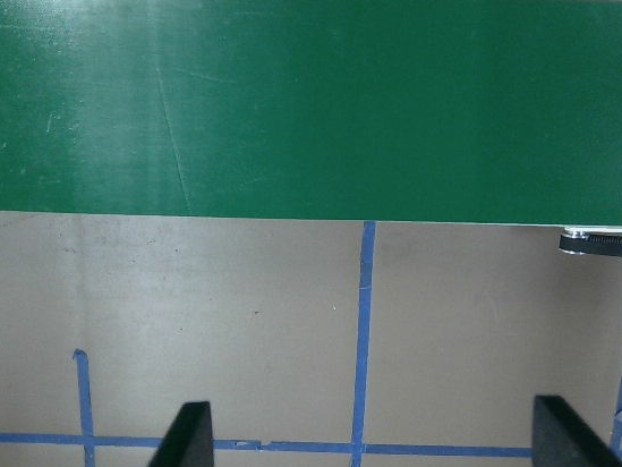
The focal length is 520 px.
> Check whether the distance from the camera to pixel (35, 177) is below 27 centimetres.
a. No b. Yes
a
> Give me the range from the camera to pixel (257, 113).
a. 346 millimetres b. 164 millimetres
a
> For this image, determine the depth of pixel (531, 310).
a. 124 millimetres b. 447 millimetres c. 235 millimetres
b
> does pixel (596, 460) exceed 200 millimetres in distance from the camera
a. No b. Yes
a
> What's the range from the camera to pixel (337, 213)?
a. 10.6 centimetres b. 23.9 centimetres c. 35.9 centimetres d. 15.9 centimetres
c
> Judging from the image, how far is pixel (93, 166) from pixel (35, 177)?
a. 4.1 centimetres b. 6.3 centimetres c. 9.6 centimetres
a
